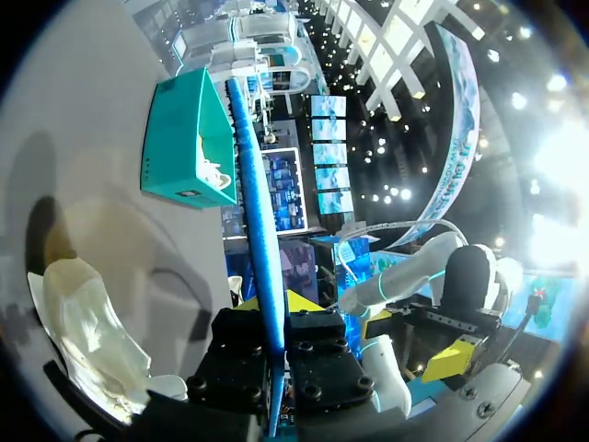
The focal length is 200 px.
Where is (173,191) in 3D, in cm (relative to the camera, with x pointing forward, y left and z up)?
(38.4, 26.1, 6.5)

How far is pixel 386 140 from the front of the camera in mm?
4988

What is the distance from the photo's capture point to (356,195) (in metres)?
6.365

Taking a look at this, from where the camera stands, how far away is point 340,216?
650.5cm

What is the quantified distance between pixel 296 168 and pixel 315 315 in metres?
6.452

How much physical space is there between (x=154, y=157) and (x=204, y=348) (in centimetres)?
55.5

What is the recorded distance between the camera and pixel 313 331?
2.49 inches

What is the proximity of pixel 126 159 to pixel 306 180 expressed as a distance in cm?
628.9

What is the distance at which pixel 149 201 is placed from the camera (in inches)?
13.75

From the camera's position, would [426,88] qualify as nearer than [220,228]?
No

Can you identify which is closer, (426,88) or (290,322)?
(290,322)

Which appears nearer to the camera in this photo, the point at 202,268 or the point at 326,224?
the point at 202,268

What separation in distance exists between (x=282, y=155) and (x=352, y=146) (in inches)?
97.36

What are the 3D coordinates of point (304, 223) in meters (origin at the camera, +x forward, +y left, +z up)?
(6.348, -0.507, -0.089)

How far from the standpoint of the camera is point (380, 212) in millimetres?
5671

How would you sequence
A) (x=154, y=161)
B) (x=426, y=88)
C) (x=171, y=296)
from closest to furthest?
1. (x=154, y=161)
2. (x=171, y=296)
3. (x=426, y=88)

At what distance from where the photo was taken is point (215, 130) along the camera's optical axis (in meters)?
0.642

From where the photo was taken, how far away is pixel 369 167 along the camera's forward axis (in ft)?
19.855

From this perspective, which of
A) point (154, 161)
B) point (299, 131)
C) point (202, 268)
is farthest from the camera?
point (299, 131)

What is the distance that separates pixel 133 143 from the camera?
11.05 inches

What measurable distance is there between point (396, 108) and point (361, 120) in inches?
80.29

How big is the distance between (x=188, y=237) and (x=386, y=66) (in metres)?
6.341

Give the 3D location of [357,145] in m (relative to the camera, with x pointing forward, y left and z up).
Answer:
(6.222, -2.435, 2.665)
